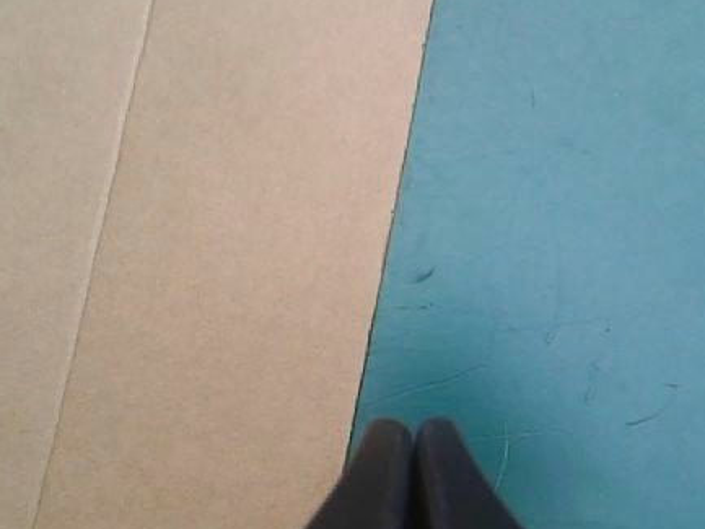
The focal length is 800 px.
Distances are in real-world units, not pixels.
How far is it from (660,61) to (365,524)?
22.9cm

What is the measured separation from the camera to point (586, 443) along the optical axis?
25.7 cm

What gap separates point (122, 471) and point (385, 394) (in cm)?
8.9

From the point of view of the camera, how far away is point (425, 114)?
0.897 feet

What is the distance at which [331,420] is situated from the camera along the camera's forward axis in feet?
0.870

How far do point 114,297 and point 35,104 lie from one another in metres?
0.074

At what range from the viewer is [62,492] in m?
0.270

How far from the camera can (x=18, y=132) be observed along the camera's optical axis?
0.287 meters

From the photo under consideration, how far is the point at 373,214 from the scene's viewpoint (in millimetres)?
271

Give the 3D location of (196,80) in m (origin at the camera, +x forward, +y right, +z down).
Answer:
(0.283, -0.054, -0.064)

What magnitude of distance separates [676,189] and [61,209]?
0.207 meters

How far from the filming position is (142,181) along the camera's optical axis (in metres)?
0.280

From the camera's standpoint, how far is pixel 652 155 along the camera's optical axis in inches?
10.42

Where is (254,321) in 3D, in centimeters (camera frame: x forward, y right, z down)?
(27.0, -3.2, 1.9)

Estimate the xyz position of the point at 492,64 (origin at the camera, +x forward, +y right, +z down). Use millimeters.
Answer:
(274, 48, -69)

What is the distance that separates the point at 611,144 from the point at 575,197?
0.86 inches

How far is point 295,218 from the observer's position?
0.896 feet

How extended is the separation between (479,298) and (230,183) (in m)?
0.093
